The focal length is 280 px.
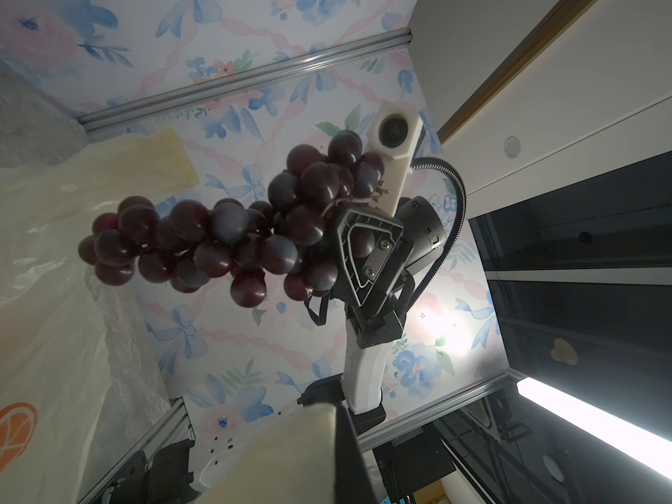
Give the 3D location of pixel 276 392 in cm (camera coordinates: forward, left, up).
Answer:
(78.5, 16.9, -37.2)

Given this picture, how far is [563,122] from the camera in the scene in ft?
5.093

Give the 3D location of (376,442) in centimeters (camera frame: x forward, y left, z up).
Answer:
(78.8, -11.7, -50.7)

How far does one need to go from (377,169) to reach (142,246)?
12.9 cm

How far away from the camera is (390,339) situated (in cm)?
34.0

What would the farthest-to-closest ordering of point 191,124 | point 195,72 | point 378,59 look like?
point 378,59, point 191,124, point 195,72

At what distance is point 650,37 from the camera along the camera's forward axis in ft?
3.763

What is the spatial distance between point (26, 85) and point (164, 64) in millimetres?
271

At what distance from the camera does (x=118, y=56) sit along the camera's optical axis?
63.5cm

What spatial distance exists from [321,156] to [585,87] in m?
1.903

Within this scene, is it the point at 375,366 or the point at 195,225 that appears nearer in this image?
the point at 195,225

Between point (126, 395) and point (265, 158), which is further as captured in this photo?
point (265, 158)

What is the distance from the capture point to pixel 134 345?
0.645 m

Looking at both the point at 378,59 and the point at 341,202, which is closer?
the point at 341,202

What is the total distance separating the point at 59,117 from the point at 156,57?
0.251 metres

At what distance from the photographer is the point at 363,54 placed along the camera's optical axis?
874mm

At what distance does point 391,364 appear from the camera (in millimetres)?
826

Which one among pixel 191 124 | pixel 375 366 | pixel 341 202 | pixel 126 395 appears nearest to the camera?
pixel 341 202

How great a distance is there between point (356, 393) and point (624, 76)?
5.740 feet

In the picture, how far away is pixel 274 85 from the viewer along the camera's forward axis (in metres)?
0.847

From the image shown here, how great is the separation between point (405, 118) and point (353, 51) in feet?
2.644

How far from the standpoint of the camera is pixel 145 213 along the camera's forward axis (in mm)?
128

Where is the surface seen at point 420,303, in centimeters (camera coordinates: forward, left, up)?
(83.6, -25.0, -14.3)
